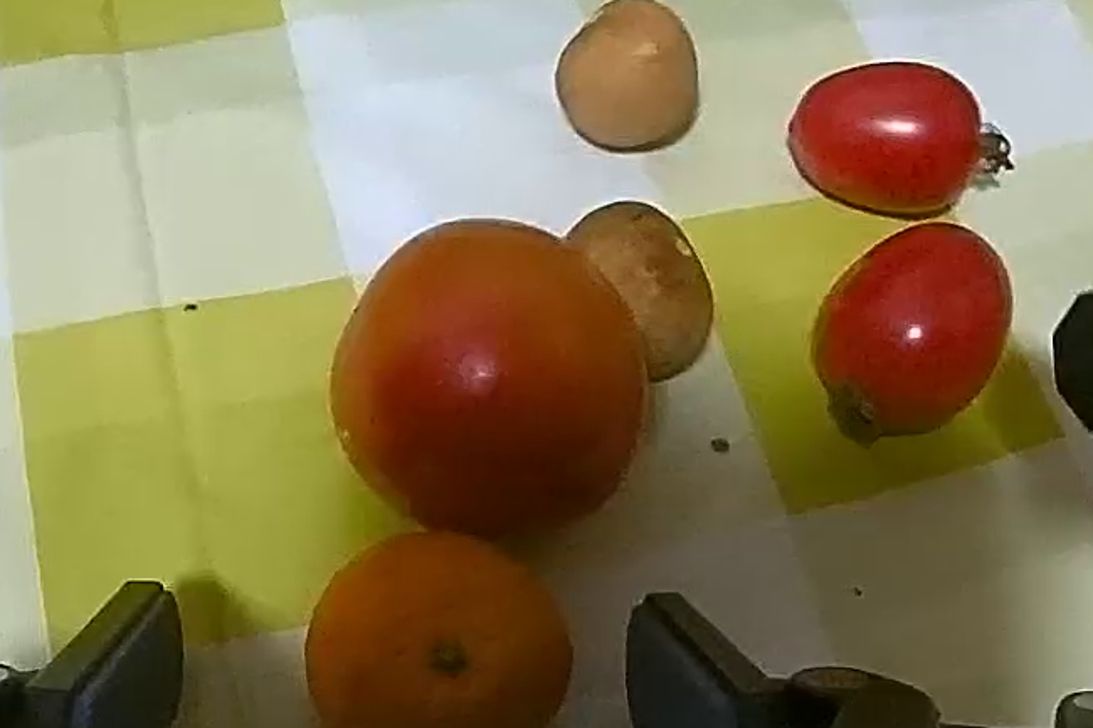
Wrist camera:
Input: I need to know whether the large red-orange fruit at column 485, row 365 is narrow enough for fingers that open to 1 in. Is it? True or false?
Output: False.
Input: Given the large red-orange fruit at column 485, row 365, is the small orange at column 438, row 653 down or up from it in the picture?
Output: Down.
